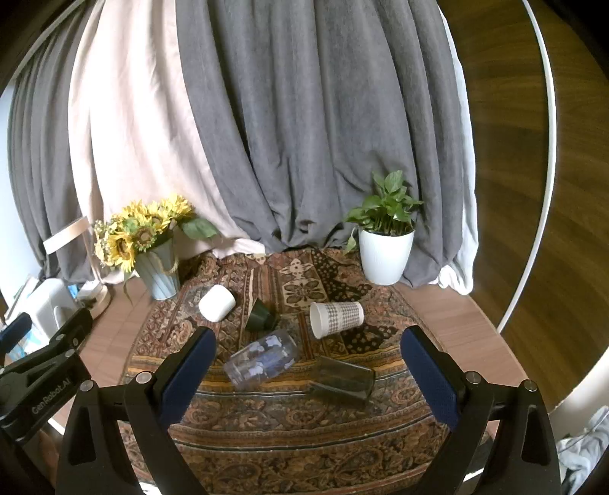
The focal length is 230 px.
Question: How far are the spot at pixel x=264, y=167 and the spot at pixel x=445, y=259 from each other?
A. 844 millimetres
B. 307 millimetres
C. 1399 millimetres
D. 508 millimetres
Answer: D. 508 millimetres

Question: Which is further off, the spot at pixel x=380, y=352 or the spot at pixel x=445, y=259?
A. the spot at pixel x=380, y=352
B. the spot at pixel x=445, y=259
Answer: B. the spot at pixel x=445, y=259

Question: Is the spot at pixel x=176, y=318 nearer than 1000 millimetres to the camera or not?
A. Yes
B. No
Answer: A. Yes

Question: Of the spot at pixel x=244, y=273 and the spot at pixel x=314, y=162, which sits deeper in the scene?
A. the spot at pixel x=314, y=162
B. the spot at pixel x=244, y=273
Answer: B. the spot at pixel x=244, y=273

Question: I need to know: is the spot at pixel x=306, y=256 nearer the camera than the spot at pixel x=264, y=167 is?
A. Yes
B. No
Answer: B. No

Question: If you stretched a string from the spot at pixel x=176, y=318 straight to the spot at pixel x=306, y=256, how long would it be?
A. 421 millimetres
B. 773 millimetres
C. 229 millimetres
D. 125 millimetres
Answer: A. 421 millimetres

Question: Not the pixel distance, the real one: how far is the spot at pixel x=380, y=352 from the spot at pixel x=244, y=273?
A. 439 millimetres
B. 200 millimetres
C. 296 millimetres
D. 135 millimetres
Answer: A. 439 millimetres

